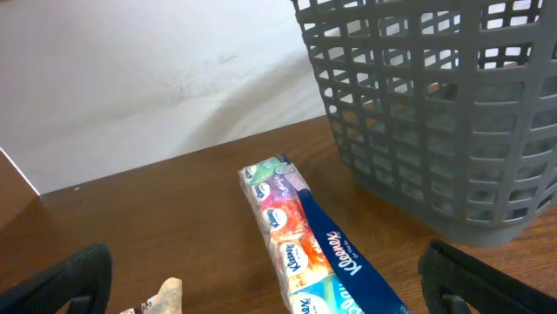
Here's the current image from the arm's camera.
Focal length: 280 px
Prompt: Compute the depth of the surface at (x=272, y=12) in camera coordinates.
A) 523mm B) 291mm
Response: A

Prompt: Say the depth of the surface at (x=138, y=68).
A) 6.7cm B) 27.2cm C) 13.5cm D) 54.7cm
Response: D

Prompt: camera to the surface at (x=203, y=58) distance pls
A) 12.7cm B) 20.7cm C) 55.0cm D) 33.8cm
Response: C

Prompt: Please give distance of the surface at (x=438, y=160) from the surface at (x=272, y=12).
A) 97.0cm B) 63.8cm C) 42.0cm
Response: C

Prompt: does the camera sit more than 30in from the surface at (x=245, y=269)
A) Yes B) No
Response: B

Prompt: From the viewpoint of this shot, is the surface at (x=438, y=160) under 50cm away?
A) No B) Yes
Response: B

